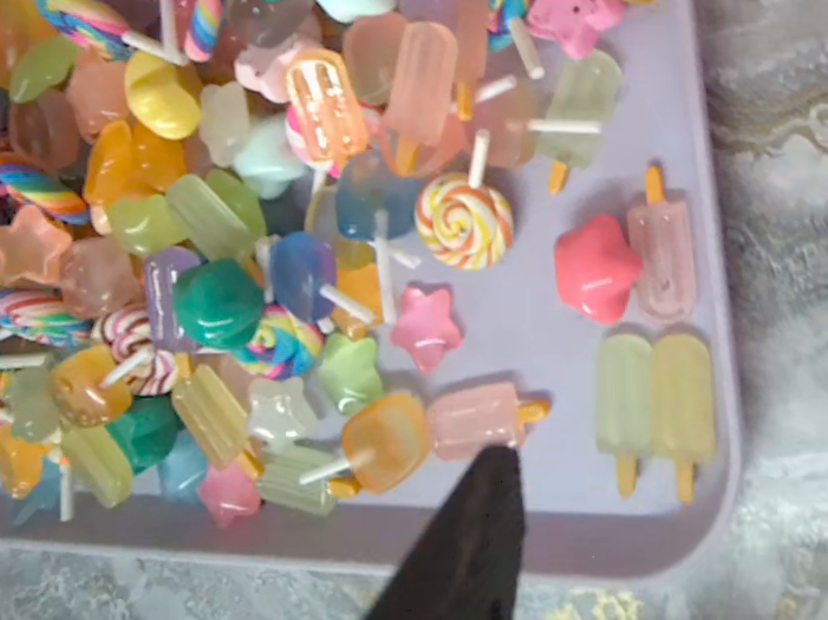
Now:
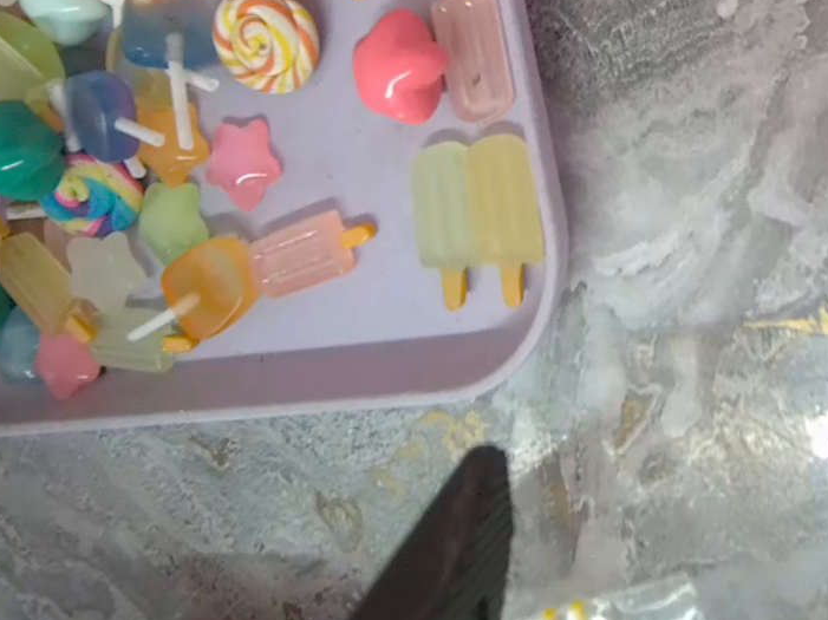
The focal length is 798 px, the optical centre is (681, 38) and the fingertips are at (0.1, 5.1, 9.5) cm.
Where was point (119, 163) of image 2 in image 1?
[313, 321]
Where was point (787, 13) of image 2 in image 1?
out of view
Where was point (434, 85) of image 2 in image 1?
[628, 288]
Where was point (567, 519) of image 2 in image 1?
out of view
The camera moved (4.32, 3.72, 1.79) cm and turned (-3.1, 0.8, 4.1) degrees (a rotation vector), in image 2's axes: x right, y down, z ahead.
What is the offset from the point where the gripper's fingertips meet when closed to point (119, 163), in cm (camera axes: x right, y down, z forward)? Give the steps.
In image 1: (313, 321)
Lens distortion: small
Corrected for the turn = (313, 321) rotated by (3.1, -0.8, -4.1) degrees = (326, 300)
Parallax in x = 326 - 119 = 207 px
Pixels from centre = 326 - 681 = -355 px
Depth = (focal length · move right - pixels from centre · move ahead) / parallax = (798 · 4.32 - (-355) · 1.79) / 207 = (3447.36 - (-635.45)) / 207 = 4082.81 / 207 = 19.7 cm
Right of the camera ≈ -13.9 cm
Down from the camera ≈ 2.9 cm
From the fingertips = (right, down, depth) - fingertips = (-13.9, 2.9, 19.7) - (0.1, 5.1, 9.5) = (-14.0, -2.2, 10.2) cm
Between the fingers? no
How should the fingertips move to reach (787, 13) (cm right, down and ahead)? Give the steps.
In image 1: out of view, so can't triangulate
Depth by eye ≈ 16.6 cm
Right of the camera = (x - centre x) · depth / focal length = (787 - 681) · 16.6 / 798 = 2.2 cm
Down from the camera = (y - centre y) · depth / focal length = (13 - 38) · 16.6 / 798 = -0.5 cm
From the fingertips = (right, down, depth) - fingertips = (2.2, -0.5, 16.6) - (0.1, 5.1, 9.5) = (2.1, -5.6, 7.1) cm
Between the fingers? no
